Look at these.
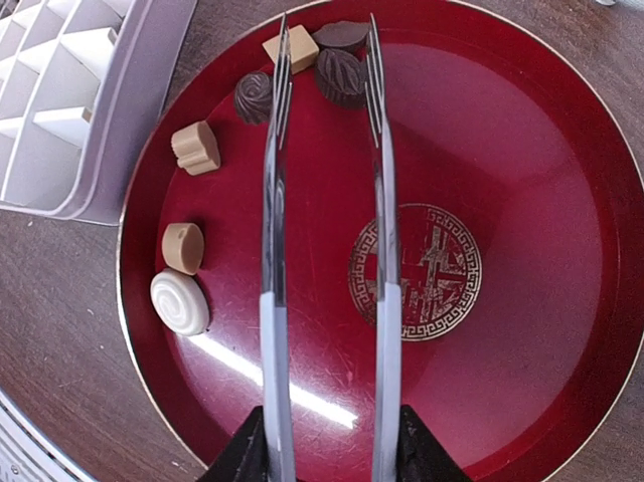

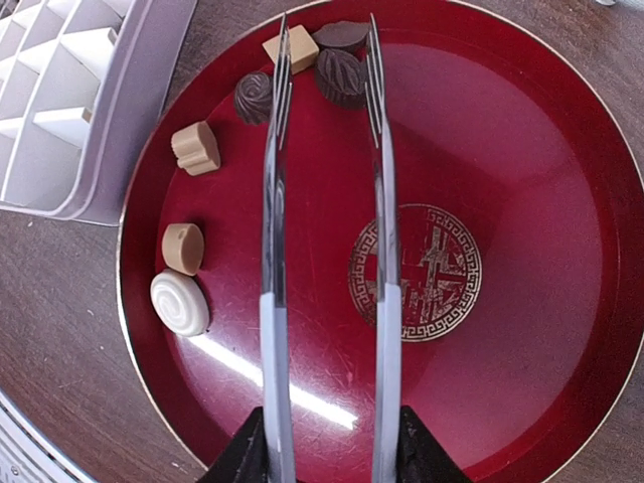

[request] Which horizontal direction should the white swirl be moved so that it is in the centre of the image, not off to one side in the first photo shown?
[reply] right
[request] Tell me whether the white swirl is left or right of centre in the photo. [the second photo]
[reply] left
